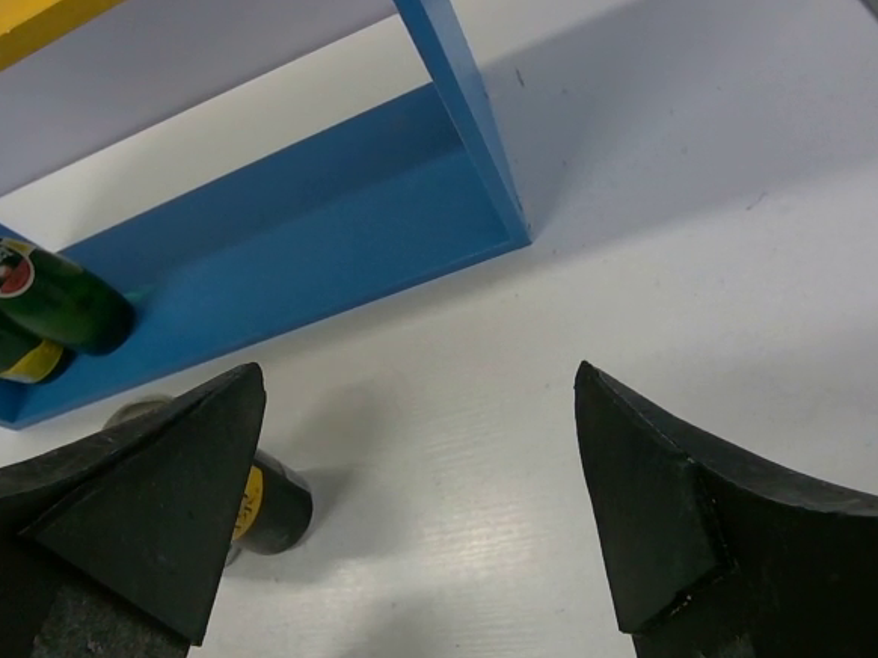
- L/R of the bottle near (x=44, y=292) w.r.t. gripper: left
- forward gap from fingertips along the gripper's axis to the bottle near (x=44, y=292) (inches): 8.8
